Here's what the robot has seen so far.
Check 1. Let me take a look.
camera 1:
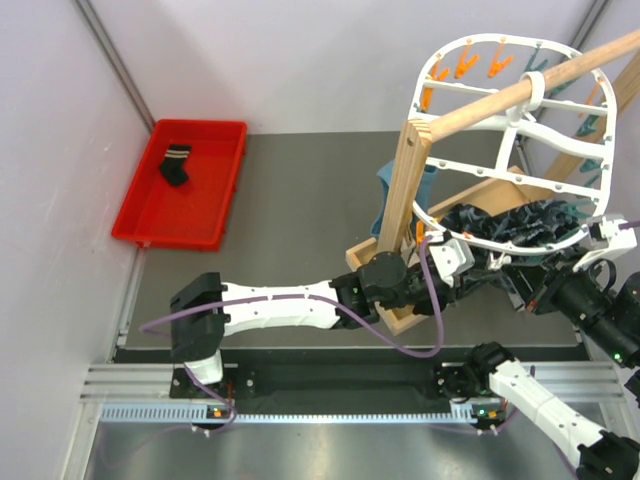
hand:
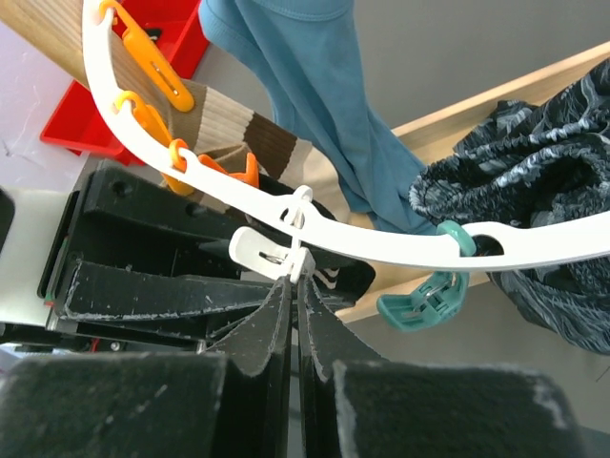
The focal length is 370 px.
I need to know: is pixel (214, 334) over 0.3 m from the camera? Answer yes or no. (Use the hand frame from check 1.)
No
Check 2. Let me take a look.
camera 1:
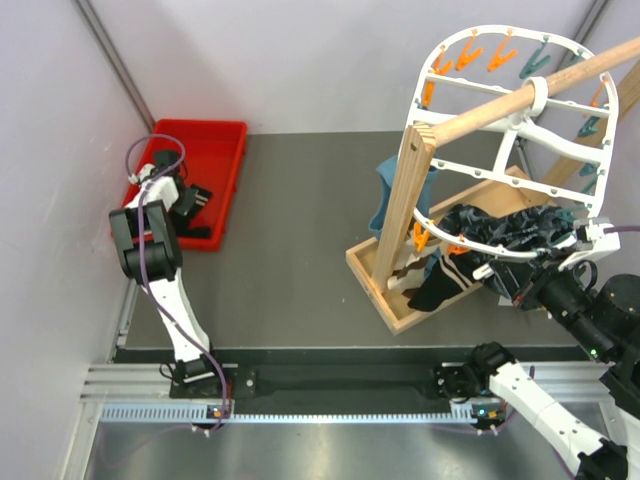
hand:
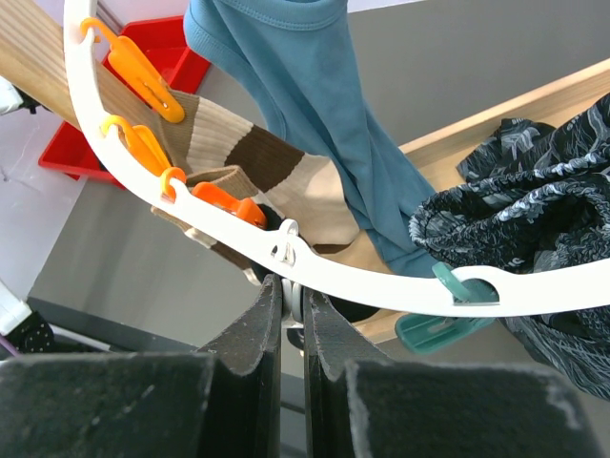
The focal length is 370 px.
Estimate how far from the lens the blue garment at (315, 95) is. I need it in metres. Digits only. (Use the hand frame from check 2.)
0.311
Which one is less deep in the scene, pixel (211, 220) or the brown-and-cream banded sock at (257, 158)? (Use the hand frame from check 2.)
pixel (211, 220)
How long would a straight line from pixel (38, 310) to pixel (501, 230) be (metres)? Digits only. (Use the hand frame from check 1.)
0.179
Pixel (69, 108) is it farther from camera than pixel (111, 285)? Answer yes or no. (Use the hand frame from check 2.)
No
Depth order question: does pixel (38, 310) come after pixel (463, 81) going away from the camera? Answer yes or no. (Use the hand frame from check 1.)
No
